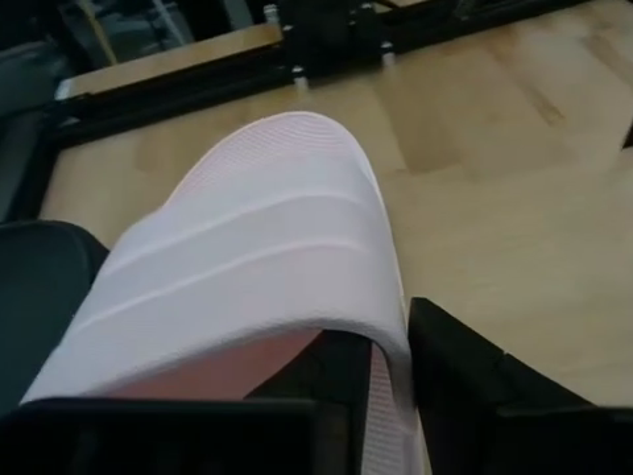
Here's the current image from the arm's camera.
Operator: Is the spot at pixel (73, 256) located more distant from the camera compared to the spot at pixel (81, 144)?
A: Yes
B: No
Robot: B
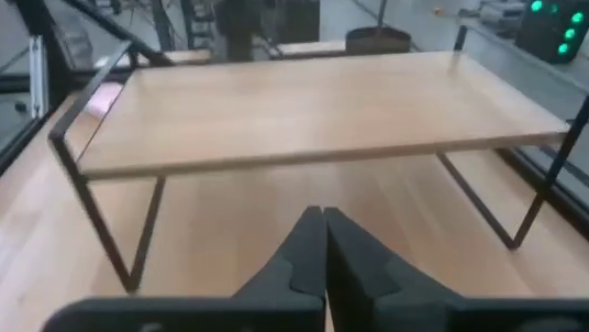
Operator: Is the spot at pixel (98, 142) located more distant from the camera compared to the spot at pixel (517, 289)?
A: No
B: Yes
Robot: A
